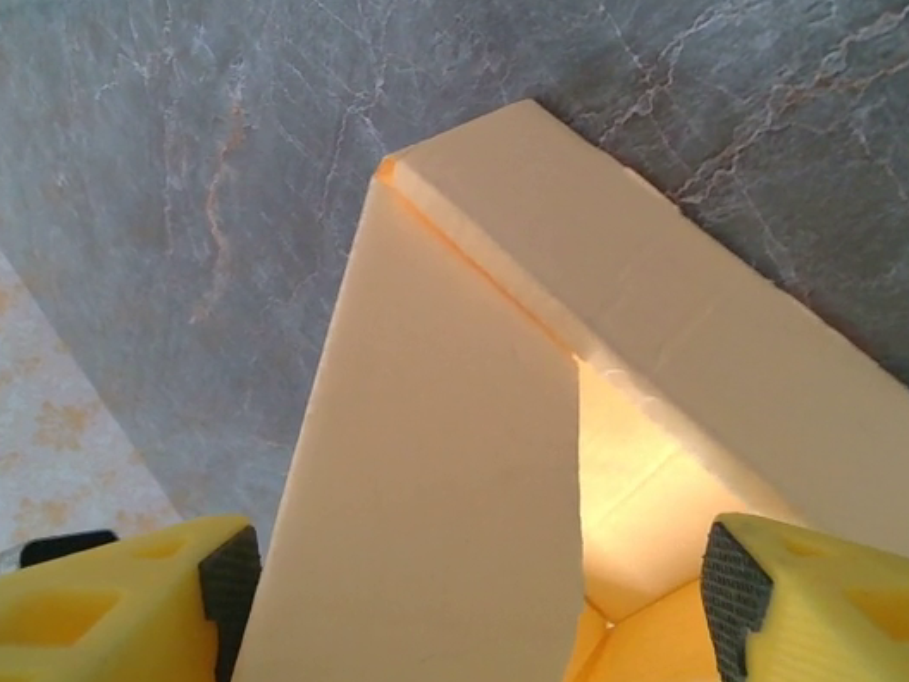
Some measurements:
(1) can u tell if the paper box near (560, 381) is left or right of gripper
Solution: Pretty sure it's right.
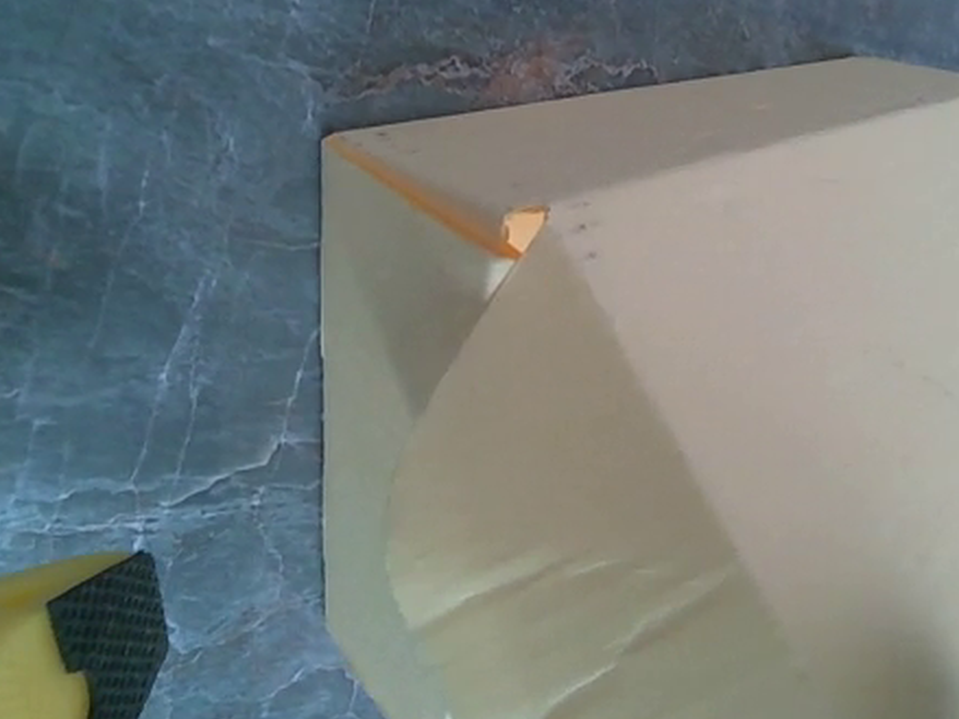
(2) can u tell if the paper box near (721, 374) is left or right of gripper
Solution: Pretty sure it's right.
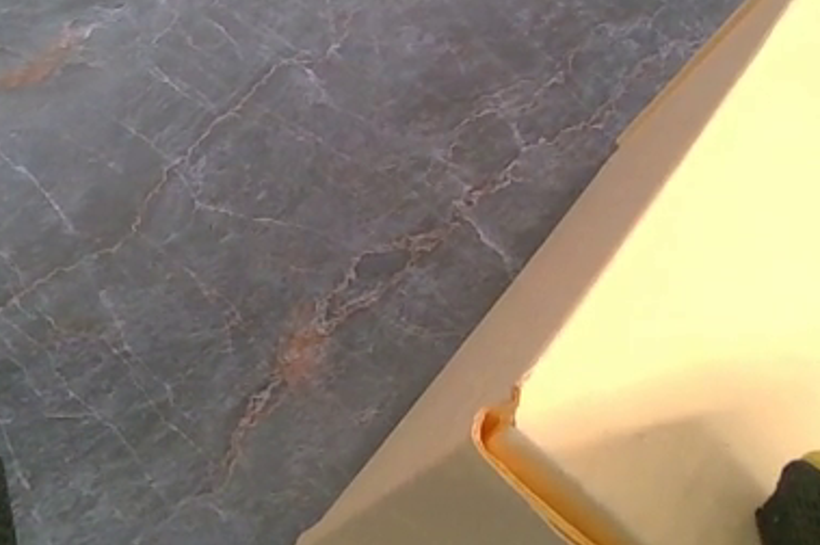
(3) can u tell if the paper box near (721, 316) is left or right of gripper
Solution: Pretty sure it's right.
